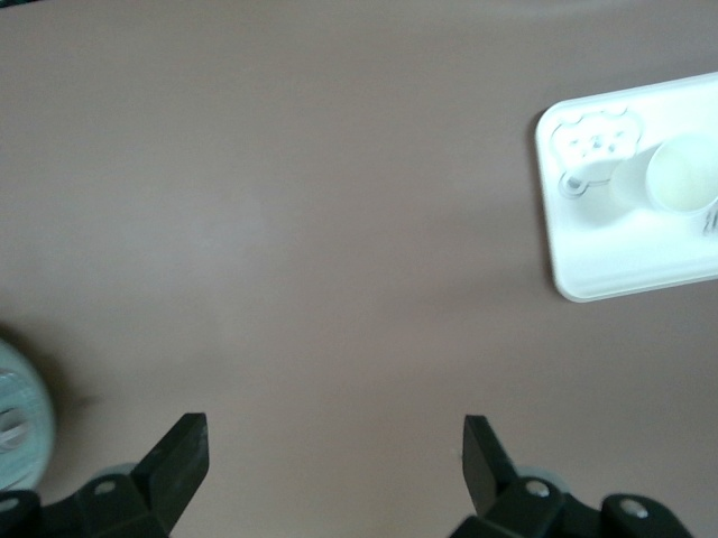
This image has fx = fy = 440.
[INFO] point (x=645, y=154) depth estimate: 47.0 cm
[INFO] point (x=585, y=37) distance from viewpoint: 47.1 cm
[INFO] distance point (x=645, y=154) to point (x=221, y=499): 63.6 cm
[INFO] point (x=424, y=471) camera depth: 52.7 cm
[INFO] point (x=221, y=499) distance from viewpoint: 53.3 cm
